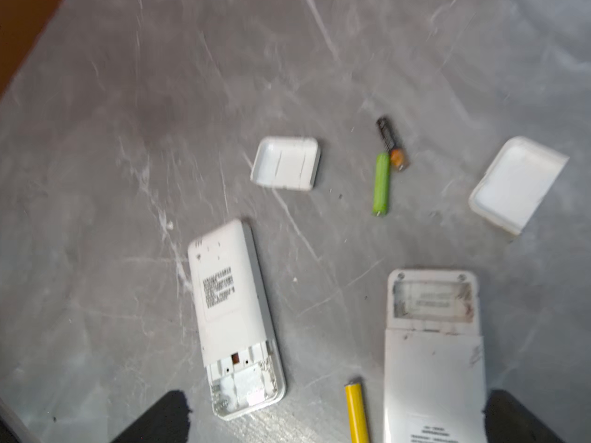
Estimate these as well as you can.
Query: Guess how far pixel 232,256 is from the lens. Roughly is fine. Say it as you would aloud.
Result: Twenty-five centimetres.
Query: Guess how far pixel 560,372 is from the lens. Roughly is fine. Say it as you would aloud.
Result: Sixteen centimetres.
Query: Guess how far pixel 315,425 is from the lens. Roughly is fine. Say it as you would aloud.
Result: Twenty centimetres.
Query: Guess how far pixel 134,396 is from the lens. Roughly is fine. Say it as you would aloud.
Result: Twenty-seven centimetres.
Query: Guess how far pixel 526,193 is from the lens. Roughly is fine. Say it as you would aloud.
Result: Nineteen centimetres.
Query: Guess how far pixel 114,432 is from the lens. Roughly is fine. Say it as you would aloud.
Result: Twenty-six centimetres.
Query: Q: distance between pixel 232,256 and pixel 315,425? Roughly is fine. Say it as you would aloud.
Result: Twelve centimetres.
